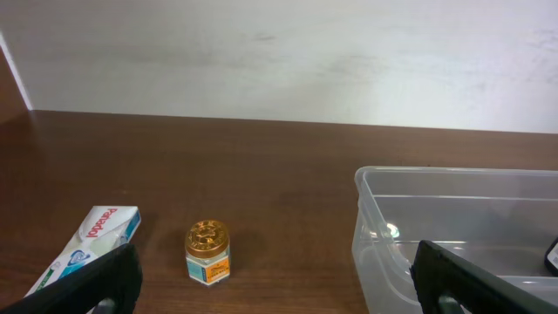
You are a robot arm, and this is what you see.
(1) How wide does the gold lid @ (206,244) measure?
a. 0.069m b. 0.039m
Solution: b. 0.039m
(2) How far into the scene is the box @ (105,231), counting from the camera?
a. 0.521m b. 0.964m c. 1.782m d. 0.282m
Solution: d. 0.282m
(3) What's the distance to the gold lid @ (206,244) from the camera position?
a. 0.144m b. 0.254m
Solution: b. 0.254m
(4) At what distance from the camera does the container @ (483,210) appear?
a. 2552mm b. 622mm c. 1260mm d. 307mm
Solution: d. 307mm
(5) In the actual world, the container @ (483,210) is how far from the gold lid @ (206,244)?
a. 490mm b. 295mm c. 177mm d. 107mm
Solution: b. 295mm
